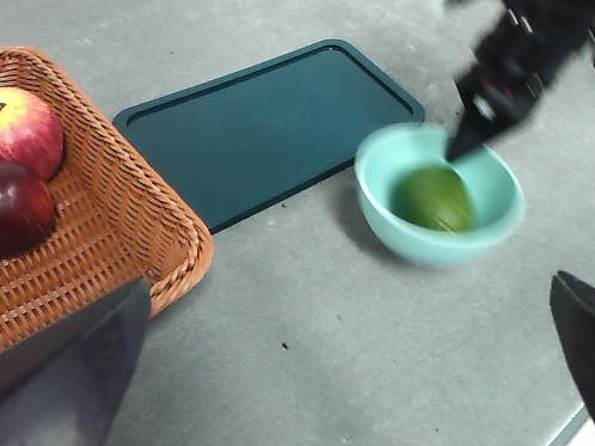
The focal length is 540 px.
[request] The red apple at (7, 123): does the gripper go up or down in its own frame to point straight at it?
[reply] down
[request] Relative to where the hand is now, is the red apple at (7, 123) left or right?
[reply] left
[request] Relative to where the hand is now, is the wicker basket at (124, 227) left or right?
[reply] left
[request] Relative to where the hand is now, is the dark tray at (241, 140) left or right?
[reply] left
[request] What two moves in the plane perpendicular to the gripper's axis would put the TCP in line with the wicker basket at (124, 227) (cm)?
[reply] 17.0 centimeters to the left, then 11.8 centimeters down
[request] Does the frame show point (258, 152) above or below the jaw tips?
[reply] above
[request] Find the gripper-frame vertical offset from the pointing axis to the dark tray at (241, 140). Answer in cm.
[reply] 8.6 centimeters down
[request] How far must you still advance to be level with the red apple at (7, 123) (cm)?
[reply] 26.8 centimeters
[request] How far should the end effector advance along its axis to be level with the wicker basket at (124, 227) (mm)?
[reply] 255 millimeters
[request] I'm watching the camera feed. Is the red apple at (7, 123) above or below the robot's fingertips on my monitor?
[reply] above
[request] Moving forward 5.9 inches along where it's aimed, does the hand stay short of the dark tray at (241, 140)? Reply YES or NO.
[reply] YES
